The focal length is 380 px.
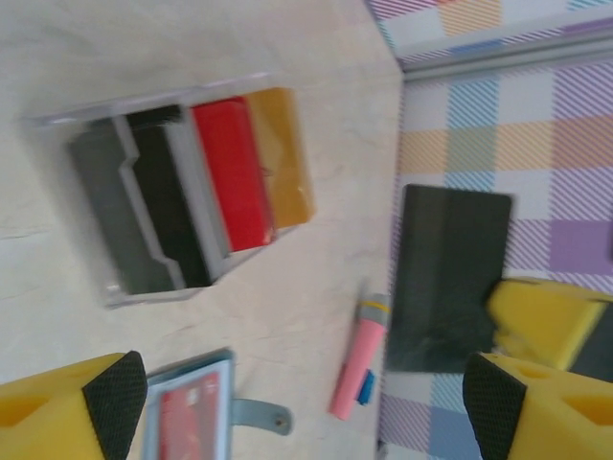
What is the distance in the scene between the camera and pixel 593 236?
0.61 meters

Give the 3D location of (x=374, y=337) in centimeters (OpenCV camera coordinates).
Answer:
(10.1, 14.6, 51.4)

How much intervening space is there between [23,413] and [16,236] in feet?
0.43

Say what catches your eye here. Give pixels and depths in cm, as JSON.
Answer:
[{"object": "card holder", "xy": [114, 287], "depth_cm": 21.4}]

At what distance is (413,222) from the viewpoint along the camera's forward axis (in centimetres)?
16.4

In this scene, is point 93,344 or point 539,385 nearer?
point 539,385

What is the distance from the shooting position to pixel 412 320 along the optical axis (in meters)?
0.17

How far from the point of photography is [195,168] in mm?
189

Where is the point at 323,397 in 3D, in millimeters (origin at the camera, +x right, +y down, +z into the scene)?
(27, 205, 462)

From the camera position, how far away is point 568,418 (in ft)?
0.20

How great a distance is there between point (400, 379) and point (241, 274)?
0.54 meters

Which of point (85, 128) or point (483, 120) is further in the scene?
point (483, 120)

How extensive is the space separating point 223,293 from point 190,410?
8.5cm

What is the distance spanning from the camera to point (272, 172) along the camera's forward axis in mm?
231

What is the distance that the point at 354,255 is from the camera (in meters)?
0.54

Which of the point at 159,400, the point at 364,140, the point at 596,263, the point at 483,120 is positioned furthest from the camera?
the point at 483,120

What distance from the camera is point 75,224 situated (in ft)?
0.63

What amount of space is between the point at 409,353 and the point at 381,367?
55.2 cm
